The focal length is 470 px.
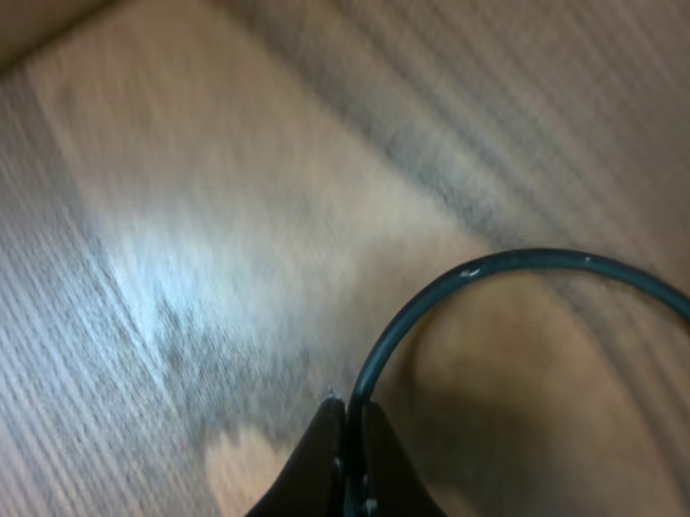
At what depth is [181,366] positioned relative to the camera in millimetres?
123

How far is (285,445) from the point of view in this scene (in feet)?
0.383

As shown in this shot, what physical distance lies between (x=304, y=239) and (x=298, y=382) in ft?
0.118

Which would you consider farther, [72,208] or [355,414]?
[72,208]

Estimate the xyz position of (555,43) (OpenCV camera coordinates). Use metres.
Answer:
(0.050, -0.051, 0.109)

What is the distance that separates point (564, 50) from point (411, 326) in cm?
7.5

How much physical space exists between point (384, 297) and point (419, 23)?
0.068 metres

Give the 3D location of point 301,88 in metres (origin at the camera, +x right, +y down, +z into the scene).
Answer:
(-0.011, -0.043, 0.119)

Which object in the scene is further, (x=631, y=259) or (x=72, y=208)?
(x=72, y=208)

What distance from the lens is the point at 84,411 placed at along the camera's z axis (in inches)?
5.00

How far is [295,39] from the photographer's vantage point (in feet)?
0.392

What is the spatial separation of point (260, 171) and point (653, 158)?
3.69 inches

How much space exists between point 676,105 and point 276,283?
103 millimetres

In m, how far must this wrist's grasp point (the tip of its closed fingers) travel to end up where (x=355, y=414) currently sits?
0.010

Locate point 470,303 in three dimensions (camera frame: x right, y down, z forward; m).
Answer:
(0.030, 0.011, 0.110)

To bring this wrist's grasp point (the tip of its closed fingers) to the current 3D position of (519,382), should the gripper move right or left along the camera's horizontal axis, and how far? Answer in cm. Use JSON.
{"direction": "right", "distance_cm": 3.9}

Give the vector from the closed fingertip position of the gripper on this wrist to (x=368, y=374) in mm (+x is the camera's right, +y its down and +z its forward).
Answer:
(4, -7, 15)

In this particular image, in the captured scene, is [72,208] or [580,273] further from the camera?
[72,208]

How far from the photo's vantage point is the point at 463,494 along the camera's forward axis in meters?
0.109

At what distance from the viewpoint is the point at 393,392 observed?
0.368 feet

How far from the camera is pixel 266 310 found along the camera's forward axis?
0.118m

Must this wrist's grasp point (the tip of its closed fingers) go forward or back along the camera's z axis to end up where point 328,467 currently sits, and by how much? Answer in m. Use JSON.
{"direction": "back", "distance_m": 0.029}

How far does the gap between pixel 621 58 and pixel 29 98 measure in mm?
155

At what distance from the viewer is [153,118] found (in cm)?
12.6

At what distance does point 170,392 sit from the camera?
123 millimetres
